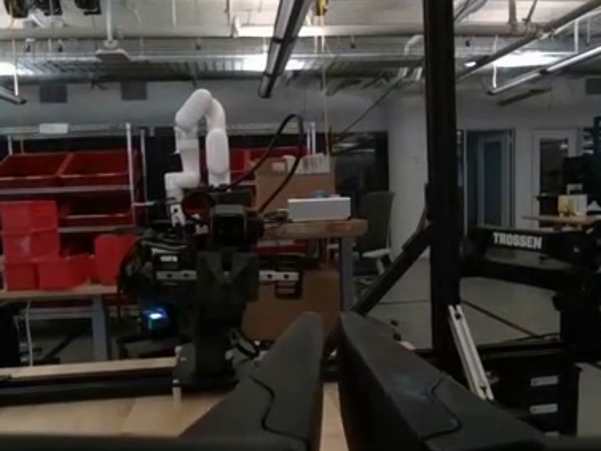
Q: Tell me if pixel column 581, row 23 is beyond 3 m from the camera.
A: Yes
Q: What's the distance from my viewpoint to pixel column 244, row 408, in meters?
A: ~0.06 m
Q: What is the direct line distance between pixel column 244, row 408 and pixel column 206, row 113, in meters?
A: ~2.63 m
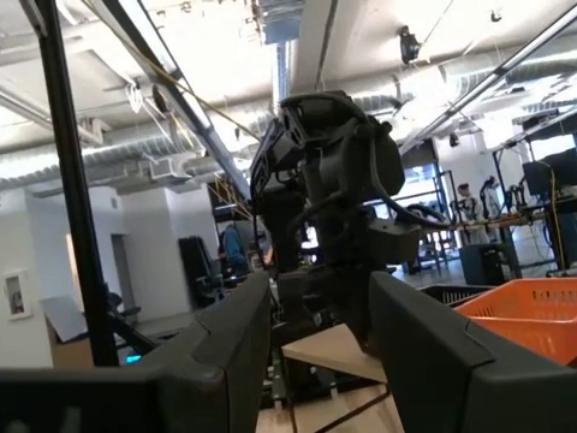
Q: Tell me if pixel column 444, row 178 is beyond 8.1 m from the camera.
A: No
Q: What's the distance from my viewpoint to pixel column 509, row 220, in meters?
A: ~4.01 m
Q: What is the direct line distance between pixel column 84, row 120 and pixel column 444, row 178, in meters?
A: ~4.15 m
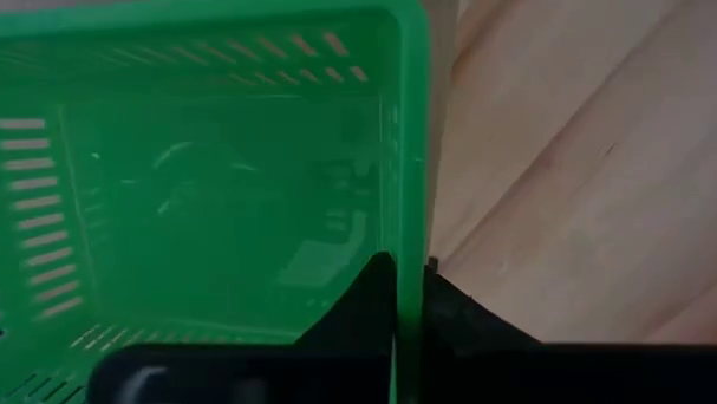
Q: Tell me if pixel column 504, row 188 is beyond 0.1 m from the camera.
A: Yes
Q: What's the distance from my viewpoint to pixel column 118, row 145, in meters?
A: ~0.20 m
Q: What is the direct line distance between pixel column 577, row 217 and pixel column 141, row 12, in meters?
A: ~0.26 m
